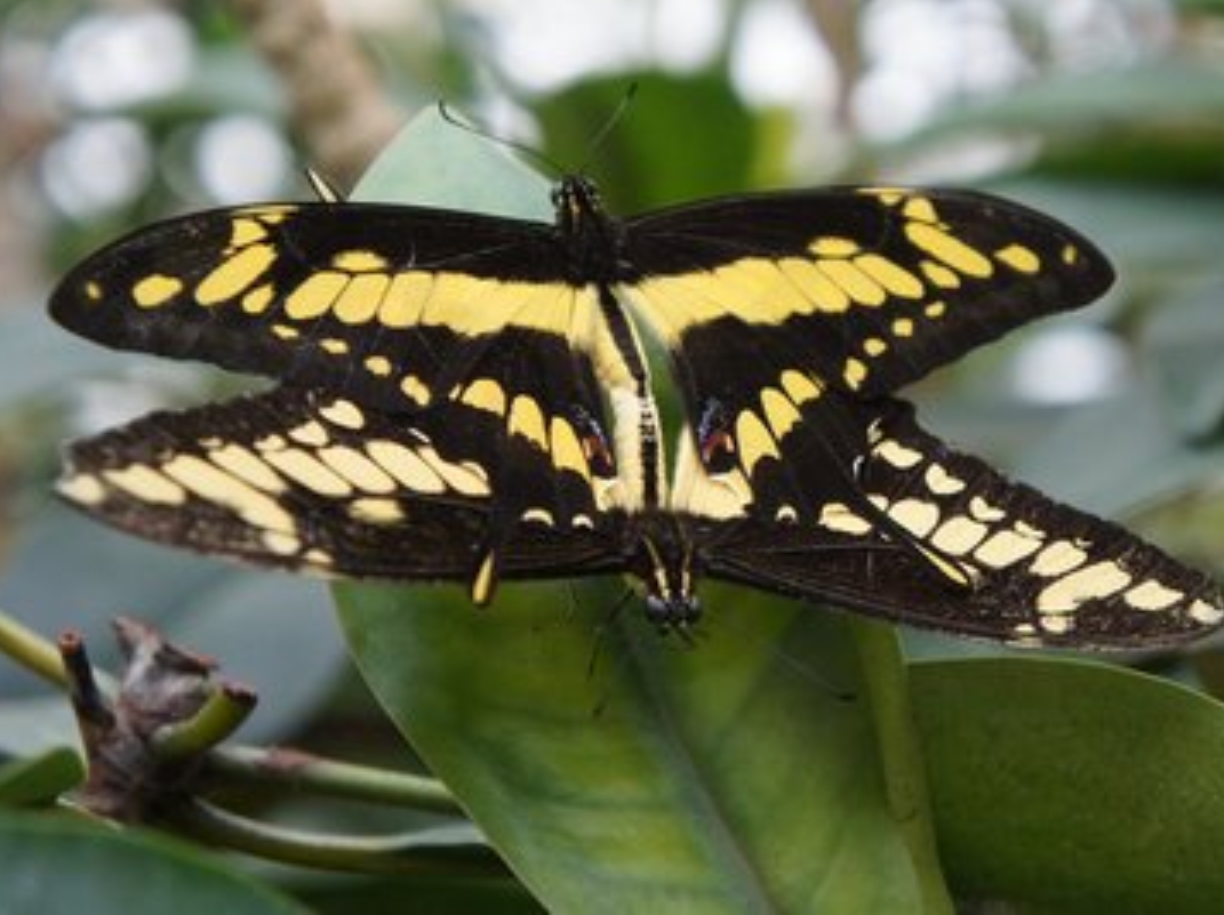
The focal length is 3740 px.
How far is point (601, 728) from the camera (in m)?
0.363
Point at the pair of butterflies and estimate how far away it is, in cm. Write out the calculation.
Location: (567, 426)
Endpoints: (53, 313), (1215, 591)
Span in the image = √((1215 - 53)² + (591 - 313)²) = 1195 px
Physical span ≈ 12.2 cm
Distance = focal length × physical span / span in the image = 3740 × 12.2 / 1195 = 38.2 cm
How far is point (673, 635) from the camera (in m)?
0.372
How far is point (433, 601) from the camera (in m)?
0.367
